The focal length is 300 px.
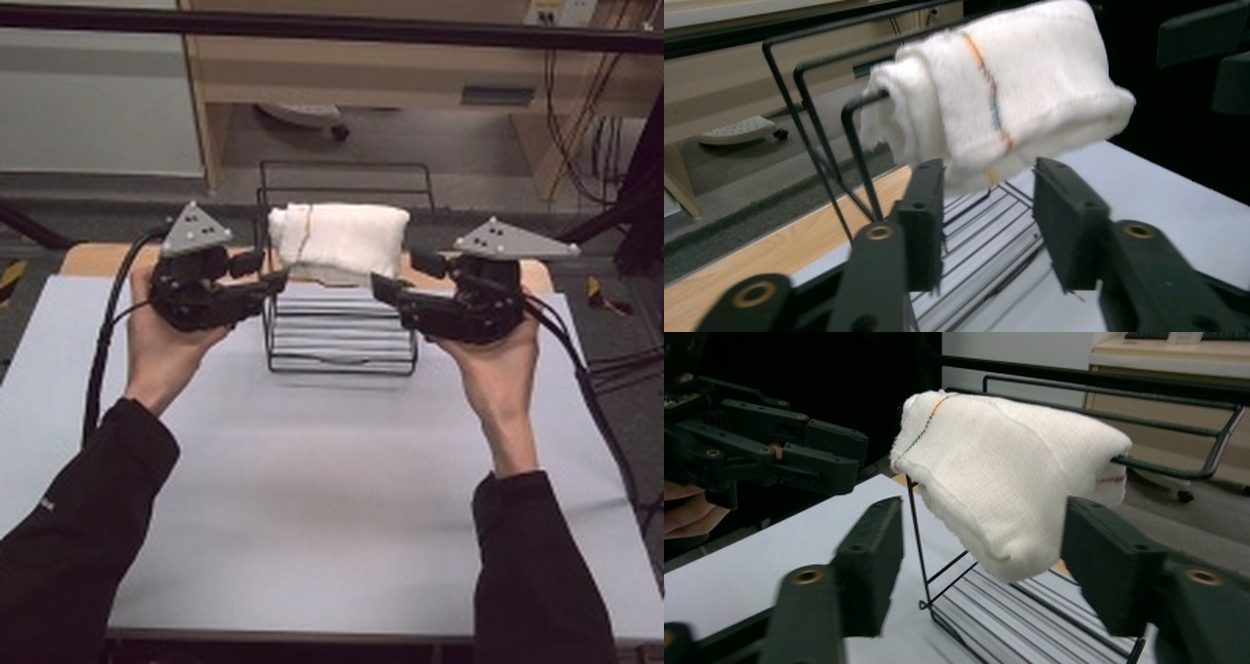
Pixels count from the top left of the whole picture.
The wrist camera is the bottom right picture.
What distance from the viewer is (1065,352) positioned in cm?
123.0

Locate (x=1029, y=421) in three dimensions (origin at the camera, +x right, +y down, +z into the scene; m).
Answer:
(0.036, -0.038, 0.146)

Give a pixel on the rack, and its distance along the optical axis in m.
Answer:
(1050, 608), 0.373 m

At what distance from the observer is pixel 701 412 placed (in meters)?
0.18

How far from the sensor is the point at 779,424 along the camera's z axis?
8.01 inches

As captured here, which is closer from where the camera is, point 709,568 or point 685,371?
point 685,371

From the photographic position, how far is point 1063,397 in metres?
1.34

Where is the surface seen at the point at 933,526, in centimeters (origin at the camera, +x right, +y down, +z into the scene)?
(-3.7, 4.8, 51.6)

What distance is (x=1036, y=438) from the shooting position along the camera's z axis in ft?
0.46

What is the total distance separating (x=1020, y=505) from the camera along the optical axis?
13.7 cm

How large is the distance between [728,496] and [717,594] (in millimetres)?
342

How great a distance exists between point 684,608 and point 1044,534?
0.50 metres

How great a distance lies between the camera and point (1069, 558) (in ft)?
0.31

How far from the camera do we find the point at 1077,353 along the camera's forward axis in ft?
3.94

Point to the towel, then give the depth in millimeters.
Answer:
[1010, 490], 140 millimeters

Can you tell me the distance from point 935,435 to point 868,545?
0.356 feet

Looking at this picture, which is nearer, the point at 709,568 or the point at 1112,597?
the point at 1112,597

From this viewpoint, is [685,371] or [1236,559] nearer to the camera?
[685,371]

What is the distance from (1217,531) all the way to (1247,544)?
0.10m
